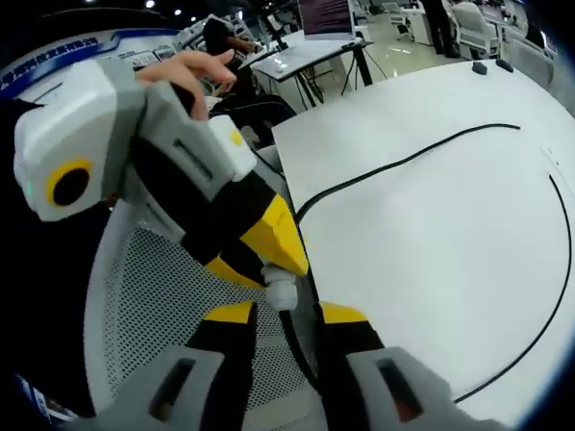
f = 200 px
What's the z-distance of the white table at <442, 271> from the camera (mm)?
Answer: 184 mm from the camera.
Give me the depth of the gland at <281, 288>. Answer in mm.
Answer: 111 mm, roughly.
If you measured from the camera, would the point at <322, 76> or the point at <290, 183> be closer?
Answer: The point at <290, 183> is nearer the lens.
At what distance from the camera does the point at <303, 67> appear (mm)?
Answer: Roughly 376 mm.
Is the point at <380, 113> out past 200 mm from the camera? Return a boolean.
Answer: true
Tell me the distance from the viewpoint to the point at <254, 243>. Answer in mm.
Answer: The point at <254, 243> sits about 99 mm away.
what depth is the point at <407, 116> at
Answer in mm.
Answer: It's roughly 339 mm from the lens.
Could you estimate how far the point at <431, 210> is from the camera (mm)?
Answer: Approximately 229 mm.
